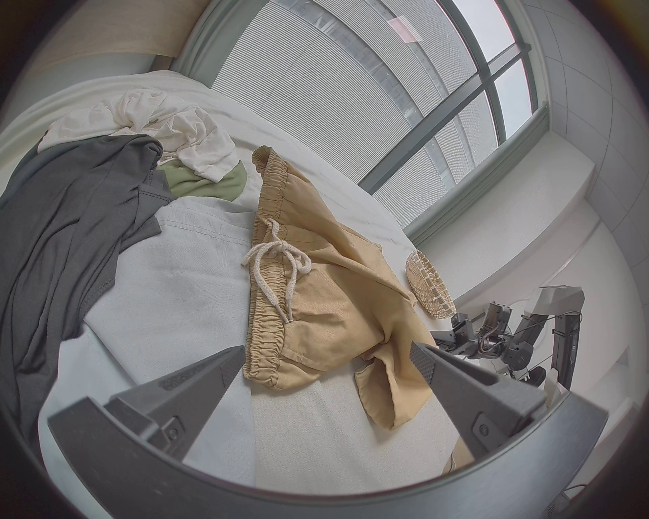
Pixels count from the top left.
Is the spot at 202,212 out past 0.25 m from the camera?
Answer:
No.
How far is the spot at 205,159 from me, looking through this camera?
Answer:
0.206 m.
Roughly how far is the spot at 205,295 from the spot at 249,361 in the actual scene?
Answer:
0.067 m.
